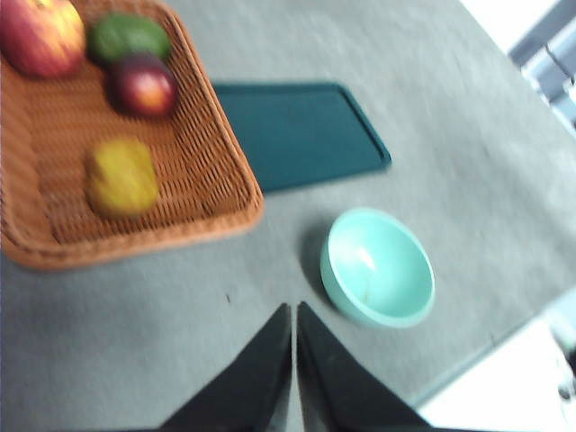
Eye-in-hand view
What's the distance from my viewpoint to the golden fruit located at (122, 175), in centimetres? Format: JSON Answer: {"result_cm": 32.1}
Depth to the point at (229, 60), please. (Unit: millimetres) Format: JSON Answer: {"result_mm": 542}
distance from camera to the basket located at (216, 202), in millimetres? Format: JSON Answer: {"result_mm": 385}
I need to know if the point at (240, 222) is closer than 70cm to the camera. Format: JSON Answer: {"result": true}
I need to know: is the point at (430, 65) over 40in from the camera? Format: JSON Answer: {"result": false}
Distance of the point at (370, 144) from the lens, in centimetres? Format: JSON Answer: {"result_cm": 57.3}
